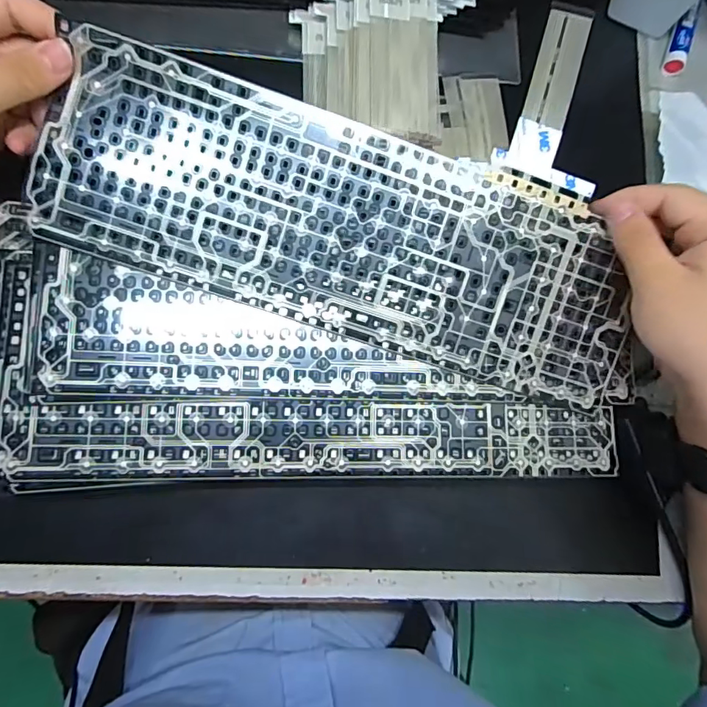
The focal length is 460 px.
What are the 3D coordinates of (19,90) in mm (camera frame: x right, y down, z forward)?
(-175, -138, 242)

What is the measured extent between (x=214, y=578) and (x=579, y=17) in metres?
0.415

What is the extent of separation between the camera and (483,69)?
1.129ft

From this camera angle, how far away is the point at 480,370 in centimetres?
29.3

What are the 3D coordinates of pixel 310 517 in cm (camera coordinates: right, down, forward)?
(-2.7, 10.2, 28.9)

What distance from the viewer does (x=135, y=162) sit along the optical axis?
0.265 m

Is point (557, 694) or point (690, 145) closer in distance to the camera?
point (690, 145)

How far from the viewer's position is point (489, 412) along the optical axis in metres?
0.294

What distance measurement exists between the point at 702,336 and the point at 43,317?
35.7 centimetres

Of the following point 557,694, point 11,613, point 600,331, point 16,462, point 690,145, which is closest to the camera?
point 16,462

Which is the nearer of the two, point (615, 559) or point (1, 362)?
point (1, 362)

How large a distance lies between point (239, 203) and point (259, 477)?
0.530 ft

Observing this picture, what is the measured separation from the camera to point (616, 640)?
1119 mm

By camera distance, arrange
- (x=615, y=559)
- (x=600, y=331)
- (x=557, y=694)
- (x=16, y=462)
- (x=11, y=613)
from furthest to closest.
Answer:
(x=557, y=694), (x=11, y=613), (x=615, y=559), (x=600, y=331), (x=16, y=462)

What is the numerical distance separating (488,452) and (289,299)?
156mm

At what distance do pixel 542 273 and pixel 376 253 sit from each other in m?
0.104

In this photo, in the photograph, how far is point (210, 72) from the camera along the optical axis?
0.257 meters

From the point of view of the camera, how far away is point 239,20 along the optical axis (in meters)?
0.342

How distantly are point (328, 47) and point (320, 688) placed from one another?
0.416m

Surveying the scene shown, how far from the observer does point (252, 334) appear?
0.910 ft

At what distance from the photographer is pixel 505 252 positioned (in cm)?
28.4

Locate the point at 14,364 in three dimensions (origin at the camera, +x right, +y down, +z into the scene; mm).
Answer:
(-189, 6, 257)
